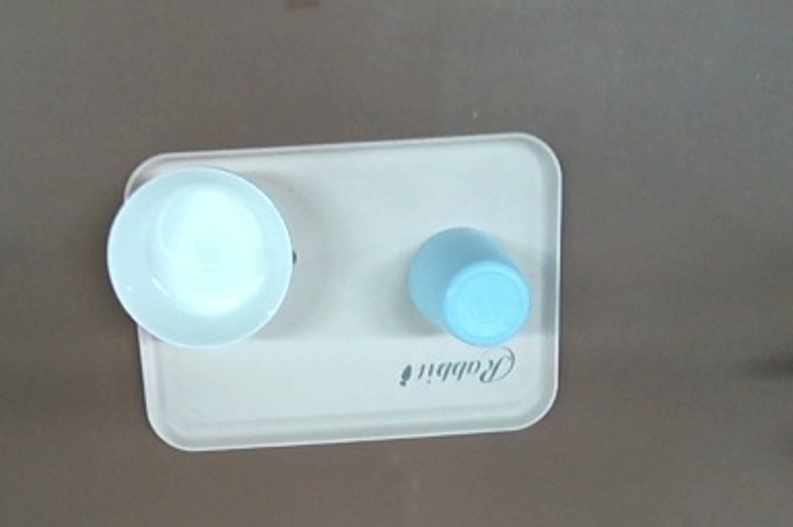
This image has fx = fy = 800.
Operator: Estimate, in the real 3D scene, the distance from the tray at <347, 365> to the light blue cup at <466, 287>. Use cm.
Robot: 13.0 centimetres
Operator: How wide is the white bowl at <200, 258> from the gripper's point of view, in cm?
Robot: 12.0 centimetres
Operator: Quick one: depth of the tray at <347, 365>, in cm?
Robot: 59.2 centimetres
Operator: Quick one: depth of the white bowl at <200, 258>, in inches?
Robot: 21.8 inches
